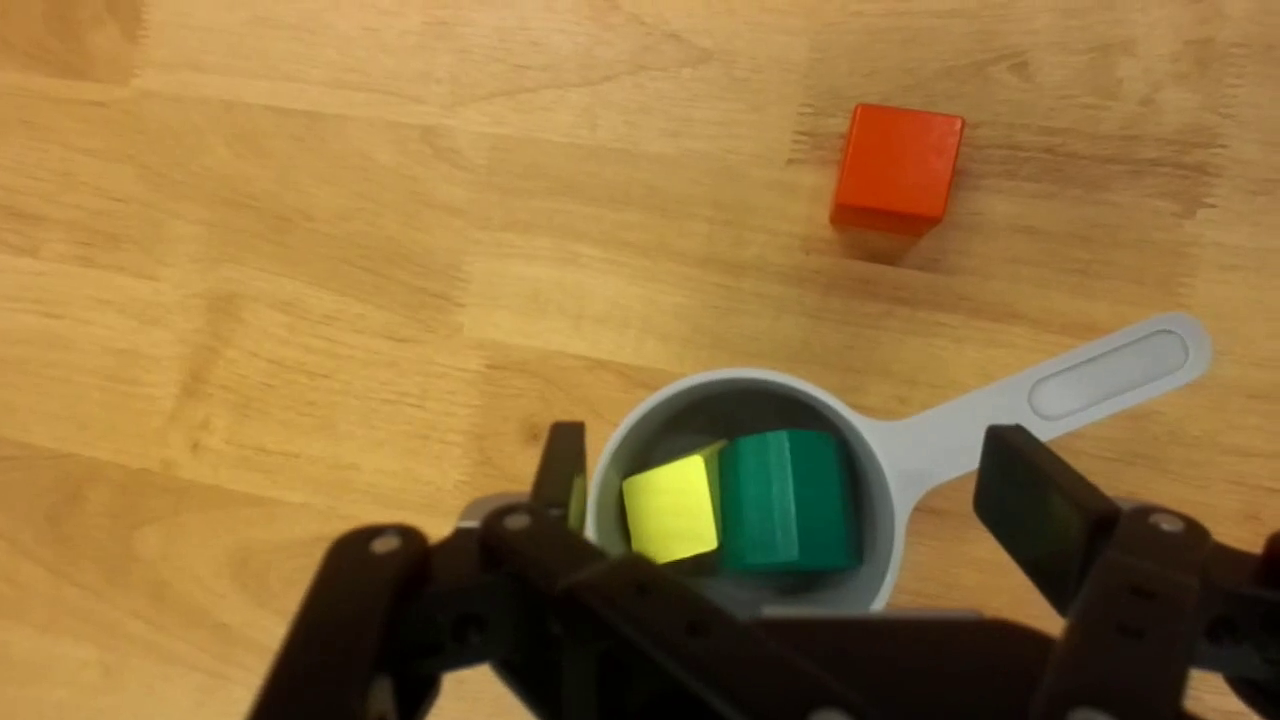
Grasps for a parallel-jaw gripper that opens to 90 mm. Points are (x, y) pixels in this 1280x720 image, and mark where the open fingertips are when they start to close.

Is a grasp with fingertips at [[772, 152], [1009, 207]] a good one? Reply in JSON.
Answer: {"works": true}

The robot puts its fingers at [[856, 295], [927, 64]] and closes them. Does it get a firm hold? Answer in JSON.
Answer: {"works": true}

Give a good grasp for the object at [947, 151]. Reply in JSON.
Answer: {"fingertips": [[804, 166], [973, 194]]}

